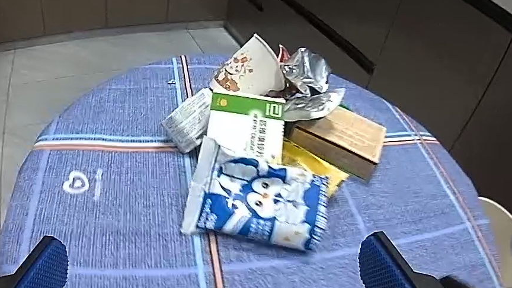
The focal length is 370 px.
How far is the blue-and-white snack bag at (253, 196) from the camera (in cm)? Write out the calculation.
True size ≈ 12.7 cm
Edges: (191, 183), (326, 213)
Size in the image = √((326 − 191)² + (213 − 183)²) = 138 px
Distance = focal length × true size / size in the image = 370 × 12.7 / 138 = 34.1 cm
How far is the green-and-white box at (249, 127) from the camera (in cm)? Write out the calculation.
True size ≈ 7.8 cm
Edges: (208, 121), (283, 132)
Size in the image = √((283 − 208)² + (132 − 121)²) = 76 px
Distance = focal length × true size / size in the image = 370 × 7.8 / 76 = 38.0 cm
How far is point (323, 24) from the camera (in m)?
1.184
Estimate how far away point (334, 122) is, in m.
0.425
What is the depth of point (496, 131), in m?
0.646
